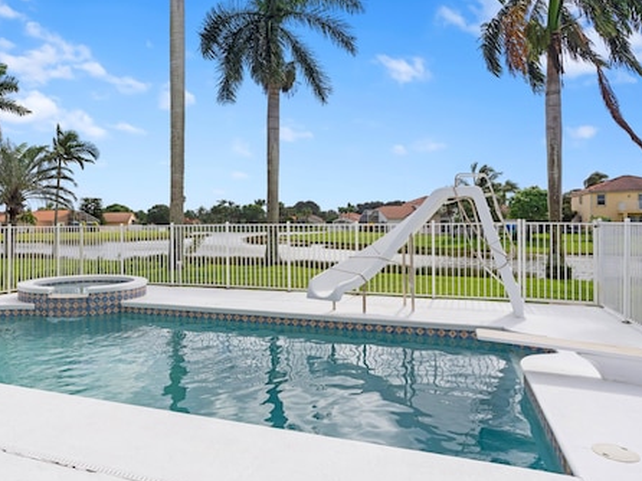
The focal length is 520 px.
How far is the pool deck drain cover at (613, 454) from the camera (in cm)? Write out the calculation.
Edge pixels: (592, 446), (639, 459)
Real span ≈ 34.1 cm
Apparent span = √((639 - 592)² + (459 - 446)²) = 49 px
Depth = focal length · real span / apparent span = 520 · 34.1 / 49 = 361.9 cm
